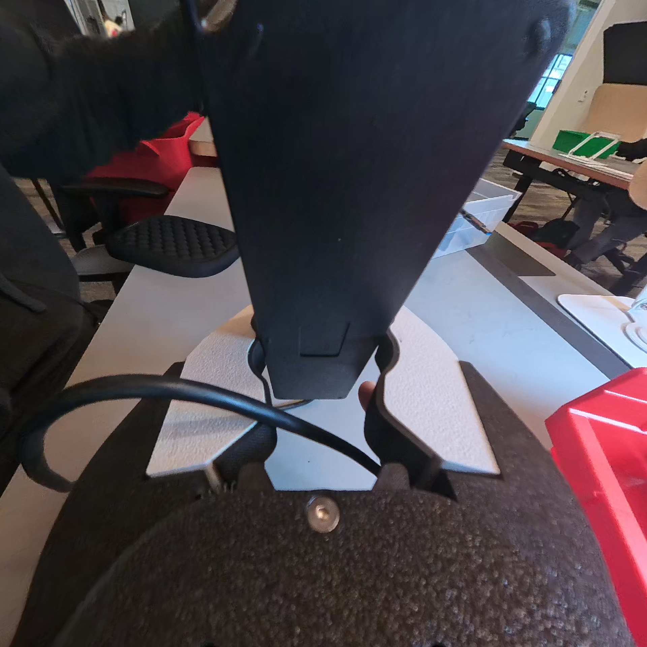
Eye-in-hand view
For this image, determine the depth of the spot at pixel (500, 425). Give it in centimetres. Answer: 7.0
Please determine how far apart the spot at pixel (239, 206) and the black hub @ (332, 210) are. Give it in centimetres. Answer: 1.9
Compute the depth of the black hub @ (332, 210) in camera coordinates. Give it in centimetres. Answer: 5.6
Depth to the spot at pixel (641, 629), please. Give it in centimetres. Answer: 13.4
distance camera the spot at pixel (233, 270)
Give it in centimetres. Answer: 39.1
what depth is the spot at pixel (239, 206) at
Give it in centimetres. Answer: 5.5
